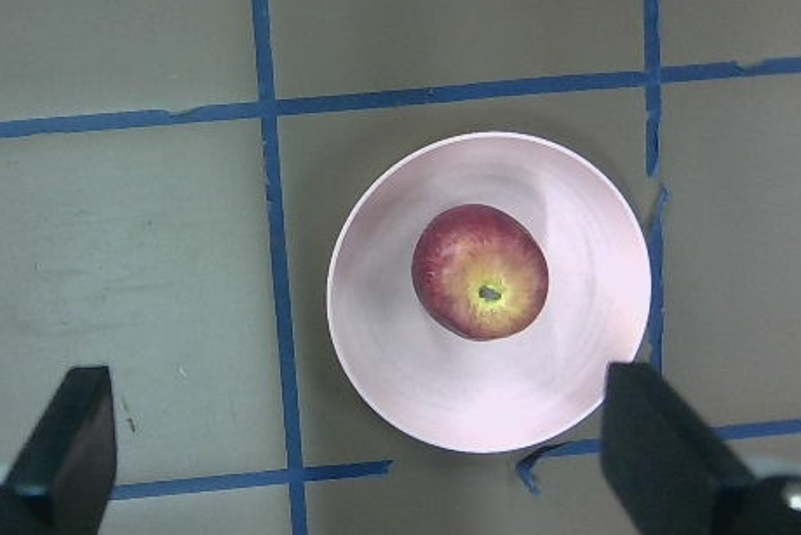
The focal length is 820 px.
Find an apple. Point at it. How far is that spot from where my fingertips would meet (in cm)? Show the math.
Where the fingertips would meet: at (356, 384), depth ≈ 15.9 cm
Apple: at (479, 267), depth ≈ 43.6 cm
Ahead = object depth − fingertip depth = 43.6 − 15.9 = 27.7 cm
Right of the fingertips ≈ 8.6 cm
Down from the fingertips ≈ 0.4 cm
Distance = √(ahead² + right² + down²) = √(27.7² + 8.6² + 0.4²) = 29.0 cm
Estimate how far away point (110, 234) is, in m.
0.498
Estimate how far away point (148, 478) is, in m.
0.519
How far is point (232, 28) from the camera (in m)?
0.485
